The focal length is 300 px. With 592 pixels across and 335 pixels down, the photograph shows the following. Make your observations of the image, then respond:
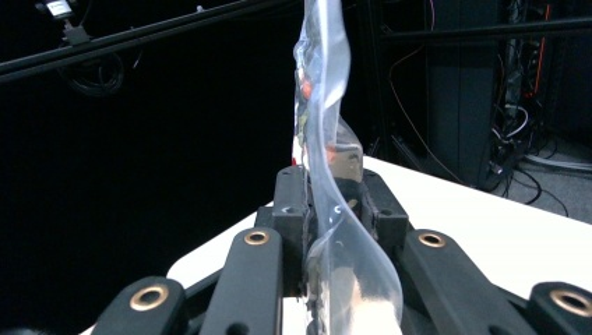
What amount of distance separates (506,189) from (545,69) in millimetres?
591

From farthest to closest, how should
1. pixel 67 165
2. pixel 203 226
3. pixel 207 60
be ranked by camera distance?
pixel 203 226 > pixel 207 60 > pixel 67 165

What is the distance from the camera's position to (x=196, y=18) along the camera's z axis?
0.839 m

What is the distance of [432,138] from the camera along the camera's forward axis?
1.417 m

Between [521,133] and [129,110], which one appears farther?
[521,133]

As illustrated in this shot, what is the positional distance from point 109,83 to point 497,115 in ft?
4.925

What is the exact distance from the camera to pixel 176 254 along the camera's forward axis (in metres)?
1.057

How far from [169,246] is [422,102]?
118.0 cm

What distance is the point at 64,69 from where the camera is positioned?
29.45 inches

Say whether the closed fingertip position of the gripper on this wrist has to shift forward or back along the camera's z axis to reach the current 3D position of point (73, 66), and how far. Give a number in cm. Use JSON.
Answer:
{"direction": "forward", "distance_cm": 64.4}

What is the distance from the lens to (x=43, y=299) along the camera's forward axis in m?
0.854

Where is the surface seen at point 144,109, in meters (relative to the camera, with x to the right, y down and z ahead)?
(-0.440, -0.168, 0.882)

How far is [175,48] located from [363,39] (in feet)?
2.432

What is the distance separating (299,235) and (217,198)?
3.458ft

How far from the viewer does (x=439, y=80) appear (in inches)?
49.25

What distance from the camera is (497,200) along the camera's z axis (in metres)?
0.445

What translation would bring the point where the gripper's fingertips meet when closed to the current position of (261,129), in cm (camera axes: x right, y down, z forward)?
(-13.3, -14.7, 101.0)

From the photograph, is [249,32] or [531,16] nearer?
[249,32]

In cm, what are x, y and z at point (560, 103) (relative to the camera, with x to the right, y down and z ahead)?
(126.1, -30.1, 143.3)

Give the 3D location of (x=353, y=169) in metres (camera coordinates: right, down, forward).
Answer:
(0.016, 0.001, 0.085)

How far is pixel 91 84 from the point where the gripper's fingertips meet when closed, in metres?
0.901

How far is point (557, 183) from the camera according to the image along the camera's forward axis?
1.417m

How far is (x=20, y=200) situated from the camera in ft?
2.530

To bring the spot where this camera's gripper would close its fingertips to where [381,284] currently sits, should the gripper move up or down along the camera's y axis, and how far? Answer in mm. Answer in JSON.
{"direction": "down", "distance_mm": 20}

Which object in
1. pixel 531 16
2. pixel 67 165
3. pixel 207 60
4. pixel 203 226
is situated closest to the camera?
pixel 67 165

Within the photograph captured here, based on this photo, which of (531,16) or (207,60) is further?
(531,16)

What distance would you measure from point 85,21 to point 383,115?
1144mm
